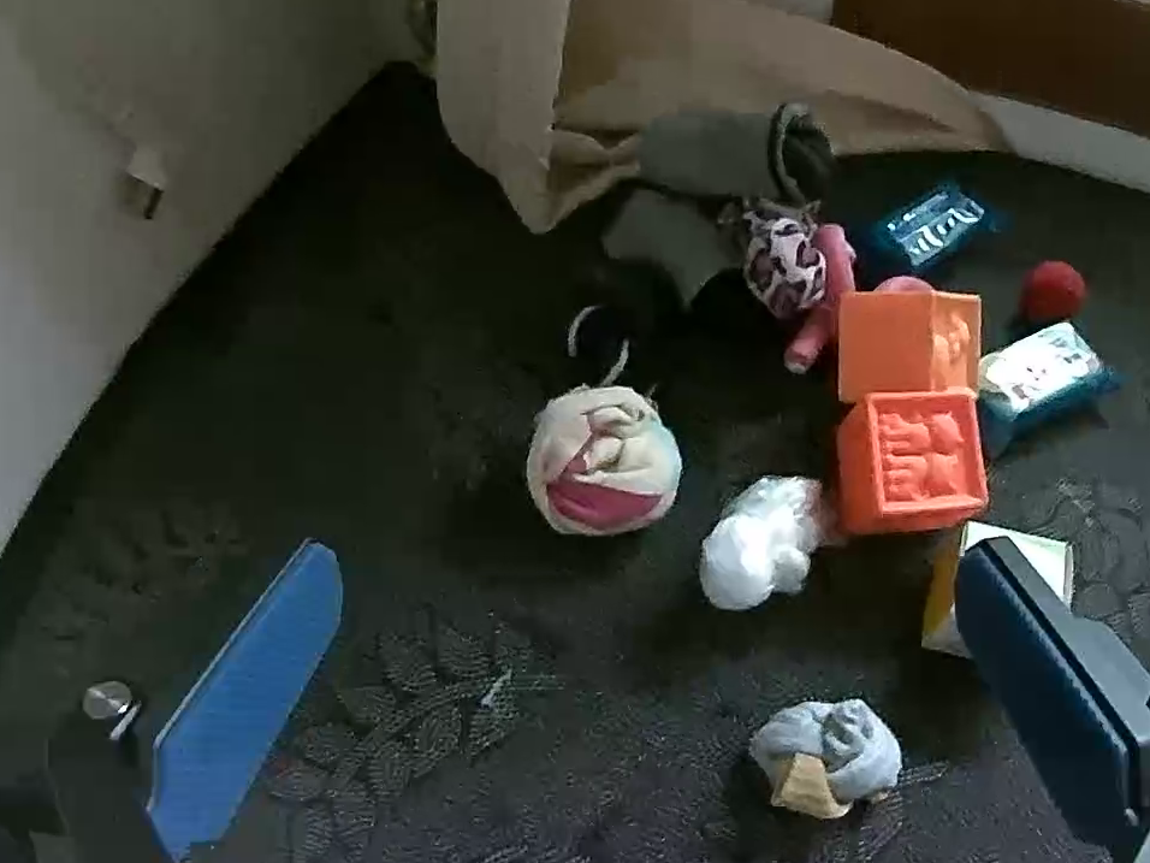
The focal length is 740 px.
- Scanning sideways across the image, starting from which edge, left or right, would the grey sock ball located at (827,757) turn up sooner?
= right
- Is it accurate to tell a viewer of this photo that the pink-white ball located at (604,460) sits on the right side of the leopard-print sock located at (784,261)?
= no
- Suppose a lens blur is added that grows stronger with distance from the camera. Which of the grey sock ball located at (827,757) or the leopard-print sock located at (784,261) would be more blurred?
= the leopard-print sock
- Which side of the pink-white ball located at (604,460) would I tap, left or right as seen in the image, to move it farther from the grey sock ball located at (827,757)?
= right
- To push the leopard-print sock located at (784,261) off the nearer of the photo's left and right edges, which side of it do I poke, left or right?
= left
